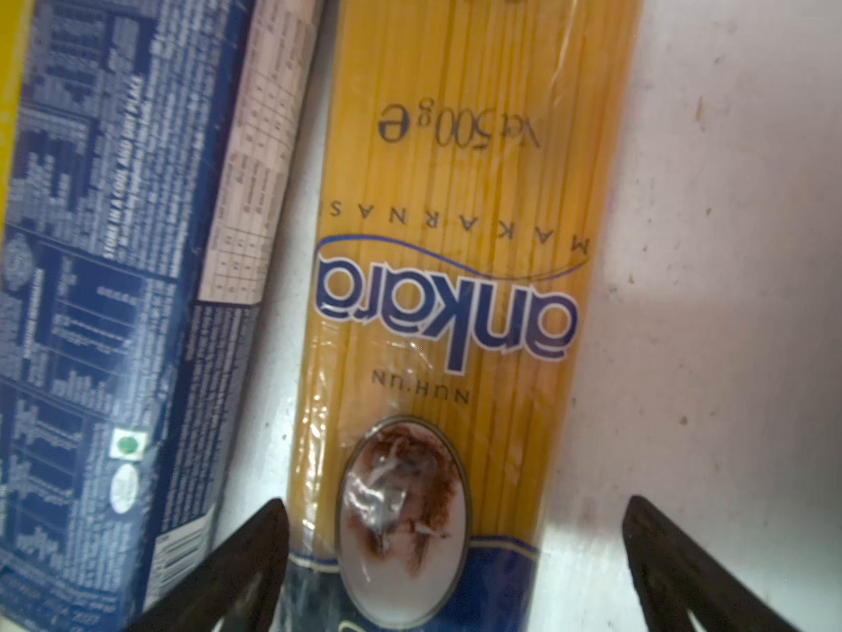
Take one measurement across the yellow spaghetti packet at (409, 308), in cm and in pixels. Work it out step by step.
True span: about 7.6 cm
Edge pixels: (311, 298), (580, 327)
Span in pixels = sqrt((580 - 311)^2 + (327 - 298)^2) = 271 px
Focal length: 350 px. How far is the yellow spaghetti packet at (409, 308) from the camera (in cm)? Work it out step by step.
Distance = focal length * true span / span in pixels = 350 * 7.6 / 271 = 9.8 cm
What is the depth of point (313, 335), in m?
0.103
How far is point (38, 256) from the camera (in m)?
0.096
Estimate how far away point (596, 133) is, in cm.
9.3
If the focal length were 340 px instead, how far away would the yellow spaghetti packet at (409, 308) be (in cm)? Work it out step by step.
Distance = focal length * true span / span in pixels = 340 * 7.6 / 271 = 9.5 cm
